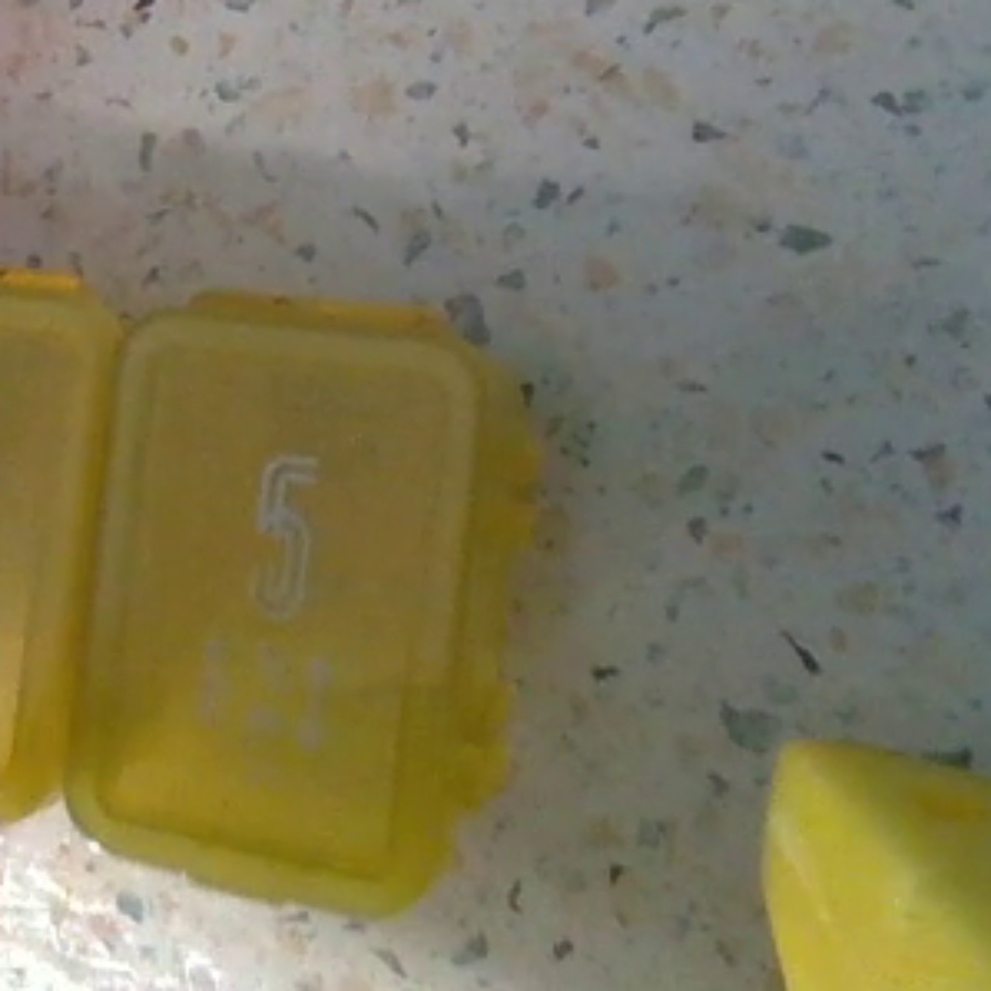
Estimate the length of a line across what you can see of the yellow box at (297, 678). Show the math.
Actual size ≈ 4.1 cm
Edge pixels: (270, 896), (345, 307)
Size in pixels = √((345 - 270)² + (896 - 307)²) = 594 px
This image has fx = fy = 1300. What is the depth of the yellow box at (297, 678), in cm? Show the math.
Depth = focal length · actual size / size in pixels = 1300 · 4.1 / 594 = 9.0 cm
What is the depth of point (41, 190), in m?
0.128
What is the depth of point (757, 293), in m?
0.105
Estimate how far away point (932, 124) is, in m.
0.102
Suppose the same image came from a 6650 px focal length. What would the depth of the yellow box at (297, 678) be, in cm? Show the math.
Depth = focal length · actual size / size in pixels = 6650 · 4.1 / 594 = 45.9 cm
